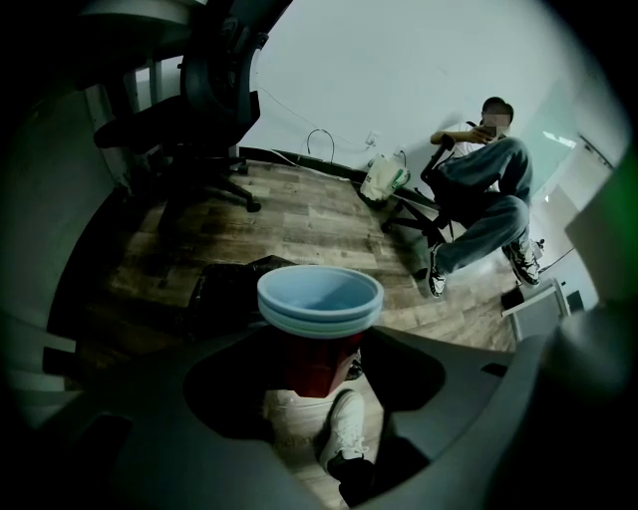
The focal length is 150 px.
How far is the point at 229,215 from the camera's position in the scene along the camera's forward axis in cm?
62.8

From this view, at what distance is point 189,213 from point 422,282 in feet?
4.213

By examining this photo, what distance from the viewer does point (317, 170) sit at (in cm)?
105.3

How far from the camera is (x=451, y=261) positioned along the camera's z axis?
0.568 metres

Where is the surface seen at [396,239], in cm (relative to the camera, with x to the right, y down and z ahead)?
(50.6, -10.2, 91.2)

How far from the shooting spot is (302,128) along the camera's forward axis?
0.787 meters

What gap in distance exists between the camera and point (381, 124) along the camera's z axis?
2.537 feet

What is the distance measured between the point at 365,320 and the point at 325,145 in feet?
3.764

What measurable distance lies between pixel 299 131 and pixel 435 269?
1.133 meters

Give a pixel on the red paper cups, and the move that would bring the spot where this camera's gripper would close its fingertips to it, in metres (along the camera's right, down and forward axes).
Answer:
(320,298), offset (-0.006, -0.024, -0.010)

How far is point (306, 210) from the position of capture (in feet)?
2.592

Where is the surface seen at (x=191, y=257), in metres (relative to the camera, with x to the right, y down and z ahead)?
(-0.485, 0.009, 0.481)

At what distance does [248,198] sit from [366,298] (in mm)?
696

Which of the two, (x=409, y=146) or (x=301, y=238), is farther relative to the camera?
(x=409, y=146)

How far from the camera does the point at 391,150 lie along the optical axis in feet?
3.098

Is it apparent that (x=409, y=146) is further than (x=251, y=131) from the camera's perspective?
Yes

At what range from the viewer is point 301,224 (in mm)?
725

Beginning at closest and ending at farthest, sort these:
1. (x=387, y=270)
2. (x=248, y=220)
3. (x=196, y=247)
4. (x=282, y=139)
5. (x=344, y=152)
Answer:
1. (x=196, y=247)
2. (x=248, y=220)
3. (x=387, y=270)
4. (x=282, y=139)
5. (x=344, y=152)
